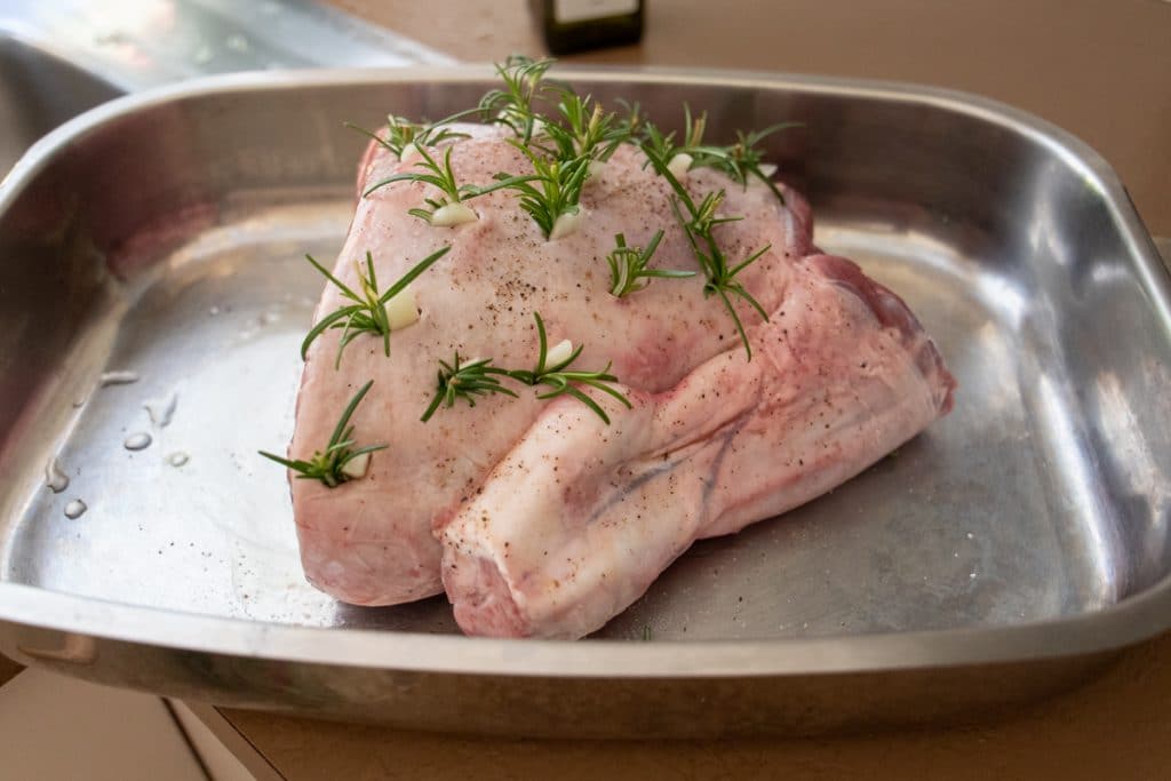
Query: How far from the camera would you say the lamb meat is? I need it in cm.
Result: Approximately 47 centimetres.
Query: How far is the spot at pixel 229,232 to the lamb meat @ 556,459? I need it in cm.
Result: Approximately 26 centimetres.
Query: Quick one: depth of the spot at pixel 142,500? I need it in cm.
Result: Approximately 55 centimetres.
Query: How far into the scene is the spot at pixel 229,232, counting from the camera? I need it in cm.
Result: Approximately 66 centimetres.
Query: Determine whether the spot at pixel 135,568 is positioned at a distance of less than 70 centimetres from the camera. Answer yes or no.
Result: Yes.
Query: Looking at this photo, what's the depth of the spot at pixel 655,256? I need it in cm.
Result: Approximately 51 centimetres.
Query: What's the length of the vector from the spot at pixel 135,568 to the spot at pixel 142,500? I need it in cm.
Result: Approximately 3 centimetres.
